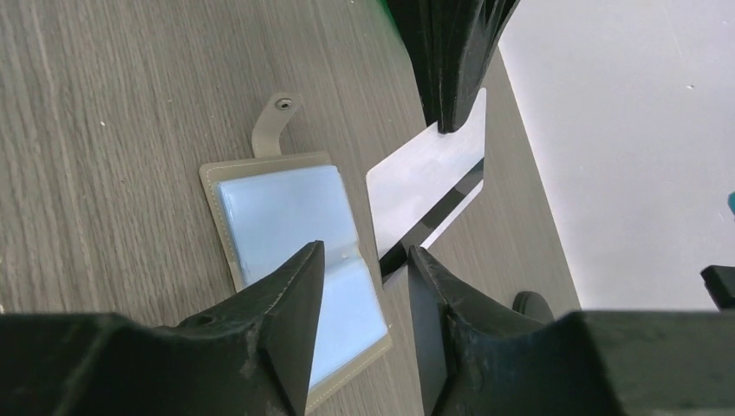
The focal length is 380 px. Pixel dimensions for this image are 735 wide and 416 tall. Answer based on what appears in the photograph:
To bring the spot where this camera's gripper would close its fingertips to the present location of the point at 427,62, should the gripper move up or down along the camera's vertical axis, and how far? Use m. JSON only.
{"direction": "up", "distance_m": 0.068}

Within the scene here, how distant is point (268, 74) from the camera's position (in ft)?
0.90

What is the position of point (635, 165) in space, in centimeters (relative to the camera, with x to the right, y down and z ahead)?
(43.0, -7.2, 59.9)

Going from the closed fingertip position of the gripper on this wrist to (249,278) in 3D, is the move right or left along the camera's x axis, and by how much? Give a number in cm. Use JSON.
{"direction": "left", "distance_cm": 6.5}

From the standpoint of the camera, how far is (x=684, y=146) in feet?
1.83

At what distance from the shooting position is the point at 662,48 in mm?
565

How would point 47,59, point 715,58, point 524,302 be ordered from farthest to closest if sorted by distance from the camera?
point 715,58
point 524,302
point 47,59

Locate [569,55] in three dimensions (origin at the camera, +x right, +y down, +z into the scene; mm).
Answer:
(348, -267, 646)

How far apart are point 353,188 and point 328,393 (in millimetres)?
153

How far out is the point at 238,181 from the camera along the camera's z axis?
0.727 ft

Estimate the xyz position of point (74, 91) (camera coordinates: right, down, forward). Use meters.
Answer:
(-0.145, -0.058, 0.182)

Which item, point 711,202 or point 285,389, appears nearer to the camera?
point 285,389

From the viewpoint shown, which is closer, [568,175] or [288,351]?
[288,351]

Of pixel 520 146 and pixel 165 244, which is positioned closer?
pixel 165 244

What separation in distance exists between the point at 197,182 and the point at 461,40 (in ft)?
0.54

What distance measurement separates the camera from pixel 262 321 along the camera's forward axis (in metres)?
0.07

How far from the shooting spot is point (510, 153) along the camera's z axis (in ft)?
1.94

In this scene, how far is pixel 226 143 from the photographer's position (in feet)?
0.77

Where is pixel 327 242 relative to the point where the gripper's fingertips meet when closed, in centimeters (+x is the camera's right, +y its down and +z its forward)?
(-2.6, 0.6, 10.9)

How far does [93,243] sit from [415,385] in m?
0.25

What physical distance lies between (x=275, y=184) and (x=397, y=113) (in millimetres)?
190

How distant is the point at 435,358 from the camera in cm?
8.5

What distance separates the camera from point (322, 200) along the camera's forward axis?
264 mm

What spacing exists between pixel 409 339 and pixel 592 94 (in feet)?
1.83

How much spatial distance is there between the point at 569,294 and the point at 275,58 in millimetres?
590

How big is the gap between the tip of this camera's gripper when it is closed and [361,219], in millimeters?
159

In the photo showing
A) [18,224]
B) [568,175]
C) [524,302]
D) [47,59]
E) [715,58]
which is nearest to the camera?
[18,224]
